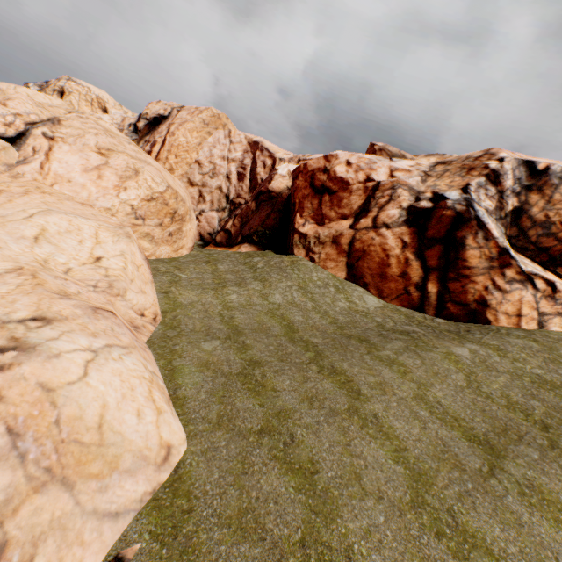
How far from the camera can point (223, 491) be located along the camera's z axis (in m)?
6.58

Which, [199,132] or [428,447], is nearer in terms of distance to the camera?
[428,447]

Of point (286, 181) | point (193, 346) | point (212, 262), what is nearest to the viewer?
point (193, 346)

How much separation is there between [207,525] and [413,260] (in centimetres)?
2064

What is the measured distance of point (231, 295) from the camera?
61.8 ft

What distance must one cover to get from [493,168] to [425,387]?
19.3m

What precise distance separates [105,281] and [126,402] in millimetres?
6688

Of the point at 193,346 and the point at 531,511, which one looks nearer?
the point at 531,511

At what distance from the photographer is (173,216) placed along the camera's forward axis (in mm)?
23656

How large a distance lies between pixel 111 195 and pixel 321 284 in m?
17.4

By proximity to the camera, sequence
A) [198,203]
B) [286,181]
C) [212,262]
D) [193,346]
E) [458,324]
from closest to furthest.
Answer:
[193,346], [458,324], [212,262], [286,181], [198,203]

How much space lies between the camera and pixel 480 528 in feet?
22.0

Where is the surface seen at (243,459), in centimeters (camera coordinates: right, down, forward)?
(-99, 474, 745)

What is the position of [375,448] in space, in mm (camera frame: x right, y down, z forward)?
(2811, 4981, 8367)

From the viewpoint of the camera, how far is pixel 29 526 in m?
4.75

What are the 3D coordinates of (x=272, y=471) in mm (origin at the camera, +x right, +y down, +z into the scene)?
(-214, 4891, 7195)

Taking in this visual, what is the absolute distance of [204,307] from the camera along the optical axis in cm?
1670

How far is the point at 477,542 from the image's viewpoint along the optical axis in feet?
21.0

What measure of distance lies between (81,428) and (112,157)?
890 inches

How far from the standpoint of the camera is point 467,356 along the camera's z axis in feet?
45.9

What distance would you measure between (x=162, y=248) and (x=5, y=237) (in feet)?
43.1

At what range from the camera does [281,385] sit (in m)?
10.6

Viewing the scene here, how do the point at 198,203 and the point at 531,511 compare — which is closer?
the point at 531,511
